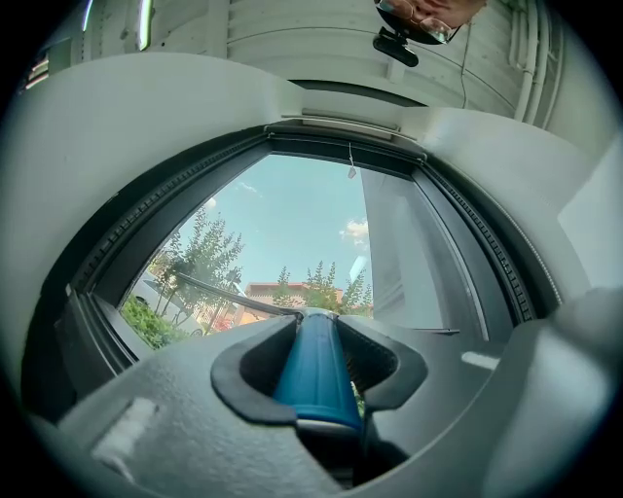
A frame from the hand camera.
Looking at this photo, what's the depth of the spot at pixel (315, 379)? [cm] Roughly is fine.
About 6 centimeters
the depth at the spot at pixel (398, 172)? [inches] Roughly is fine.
About 22 inches
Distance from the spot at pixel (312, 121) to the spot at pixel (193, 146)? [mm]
About 1064 millimeters
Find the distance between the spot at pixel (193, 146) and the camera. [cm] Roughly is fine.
About 26 centimeters
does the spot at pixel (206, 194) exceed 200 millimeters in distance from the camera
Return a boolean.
True
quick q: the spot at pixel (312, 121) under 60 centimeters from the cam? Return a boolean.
False
